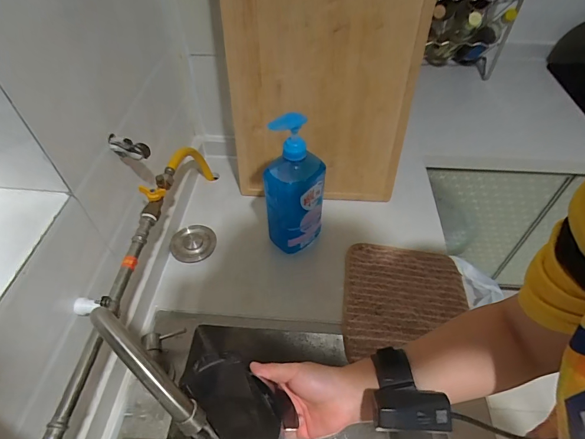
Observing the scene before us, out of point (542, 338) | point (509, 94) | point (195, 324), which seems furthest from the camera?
point (509, 94)

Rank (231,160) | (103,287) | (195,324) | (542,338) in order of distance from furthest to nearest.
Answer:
(231,160) > (195,324) > (103,287) > (542,338)

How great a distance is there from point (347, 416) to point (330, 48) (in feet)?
1.679

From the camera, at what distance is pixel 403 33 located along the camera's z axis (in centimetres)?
53.0

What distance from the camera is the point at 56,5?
0.483 meters

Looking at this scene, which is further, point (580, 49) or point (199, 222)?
point (580, 49)

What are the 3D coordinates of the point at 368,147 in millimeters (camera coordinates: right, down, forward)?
(142, -135, 659)

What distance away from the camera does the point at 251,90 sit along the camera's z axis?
584mm

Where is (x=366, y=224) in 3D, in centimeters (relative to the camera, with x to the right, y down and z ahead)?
(19.4, 1.3, 92.4)

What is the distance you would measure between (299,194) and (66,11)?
0.410 metres

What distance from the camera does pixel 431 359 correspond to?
375mm

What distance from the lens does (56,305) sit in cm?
40.9

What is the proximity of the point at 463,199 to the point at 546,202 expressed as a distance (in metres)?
0.212

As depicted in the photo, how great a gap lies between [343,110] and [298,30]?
5.86 inches

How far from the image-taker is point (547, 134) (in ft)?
2.982

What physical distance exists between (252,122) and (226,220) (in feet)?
0.684

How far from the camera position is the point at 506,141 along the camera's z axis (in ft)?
3.029

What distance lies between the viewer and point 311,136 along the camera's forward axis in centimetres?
65.4

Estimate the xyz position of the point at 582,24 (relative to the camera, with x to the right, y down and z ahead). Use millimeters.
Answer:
(852, -573, 1036)

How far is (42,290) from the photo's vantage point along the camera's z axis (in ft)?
1.256

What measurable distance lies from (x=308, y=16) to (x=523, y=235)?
930mm

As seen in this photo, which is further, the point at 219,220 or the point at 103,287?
the point at 219,220

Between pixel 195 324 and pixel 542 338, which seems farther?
pixel 195 324
